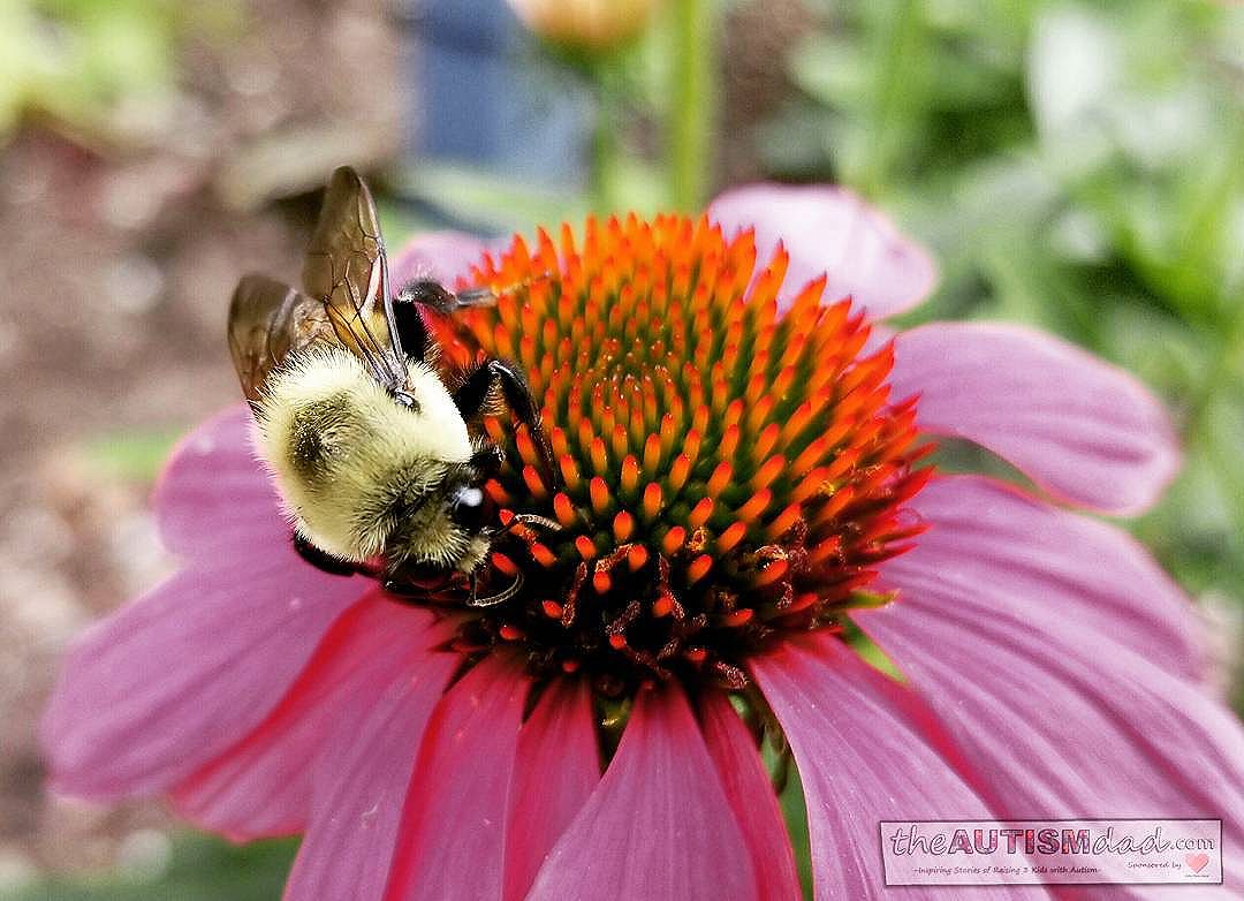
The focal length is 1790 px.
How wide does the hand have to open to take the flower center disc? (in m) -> around 0.026 m
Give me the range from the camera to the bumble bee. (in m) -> around 0.095 m
